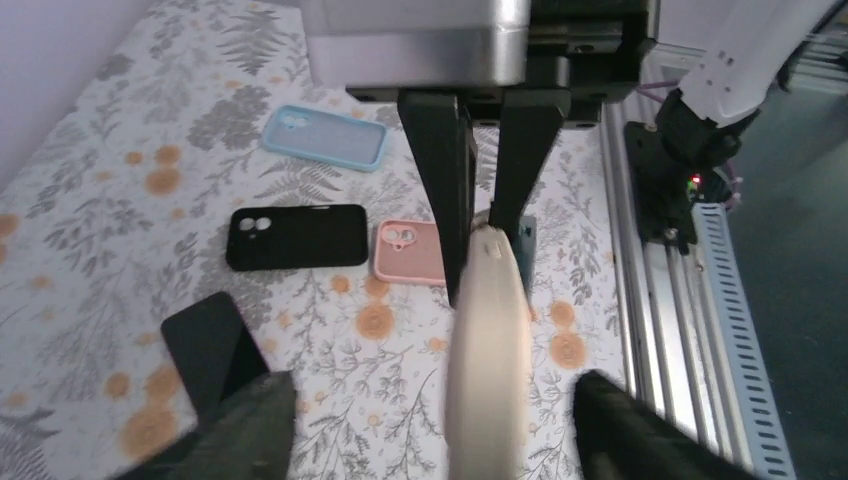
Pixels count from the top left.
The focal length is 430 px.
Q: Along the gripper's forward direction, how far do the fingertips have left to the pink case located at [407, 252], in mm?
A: Around 366 mm.
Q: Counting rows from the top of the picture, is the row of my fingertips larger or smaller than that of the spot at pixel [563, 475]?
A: Smaller.
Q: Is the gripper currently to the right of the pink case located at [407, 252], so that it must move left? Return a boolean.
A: True
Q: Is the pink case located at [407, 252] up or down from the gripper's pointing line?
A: Down.
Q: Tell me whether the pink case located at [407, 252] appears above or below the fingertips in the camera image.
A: Above.
